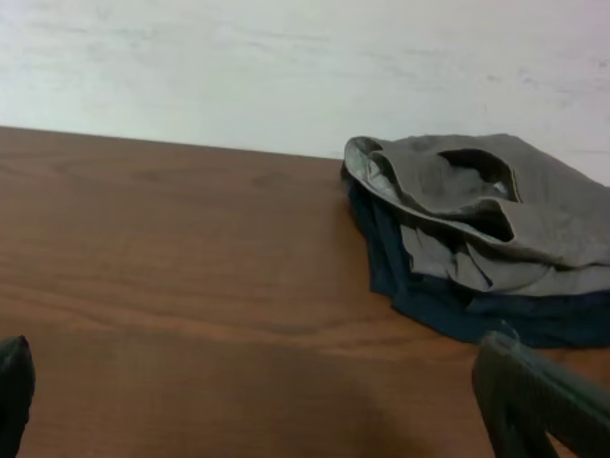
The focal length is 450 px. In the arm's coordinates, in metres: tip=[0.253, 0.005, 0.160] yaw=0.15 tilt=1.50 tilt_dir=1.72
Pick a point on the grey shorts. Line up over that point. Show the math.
Grey shorts: pixel (516, 215)
Going straight down, the gripper lands: below the picture
Error right in the picture ~ 0.191 m
Error up in the picture ~ 0.209 m
Picture right, in the arm's axes = (cos(yaw), sin(yaw)) = (cos(0.15), sin(0.15)) = (0.989, 0.149)
Picture up, in the arm's axes = (-sin(yaw), cos(yaw)) = (-0.149, 0.989)
Move = error right * picture right + error up * picture up = 0.191 * (0.989, 0.149) + 0.209 * (-0.149, 0.989) = (0.158, 0.235) m
Target = tip + move = (0.253, 0.005) + (0.158, 0.235) = (0.411, 0.240) m
Length of the move = sqrt(0.158**2 + 0.235**2) = 0.283 m
Lined up to begin with (within 0.02 m)? 0.283 >= 0.02, so no
